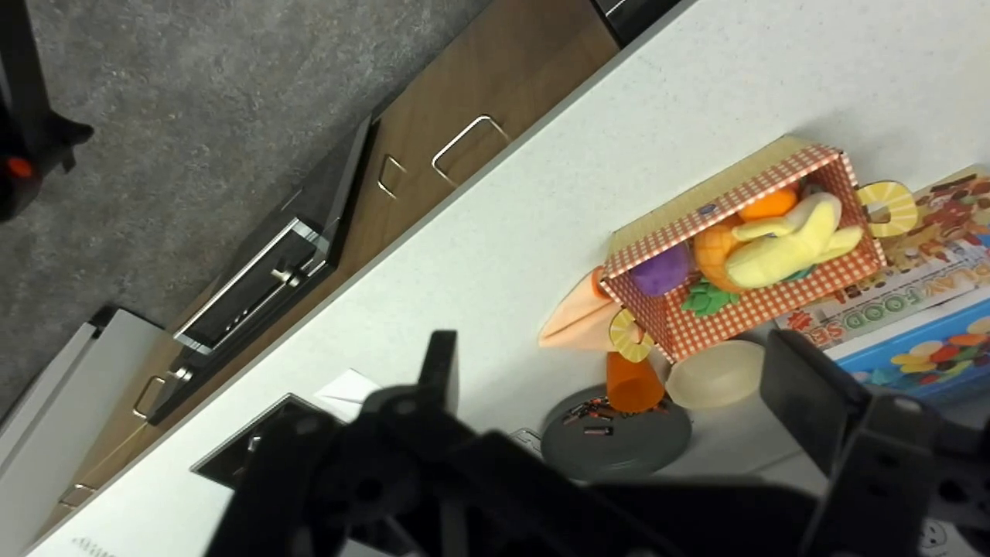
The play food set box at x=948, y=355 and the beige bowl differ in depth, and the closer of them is the play food set box.
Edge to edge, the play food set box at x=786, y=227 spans 17 centimeters.
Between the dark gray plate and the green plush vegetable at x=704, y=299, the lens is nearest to the green plush vegetable.
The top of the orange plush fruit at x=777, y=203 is 11 centimeters above the work surface.
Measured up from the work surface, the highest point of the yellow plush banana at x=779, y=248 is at 15 centimeters.
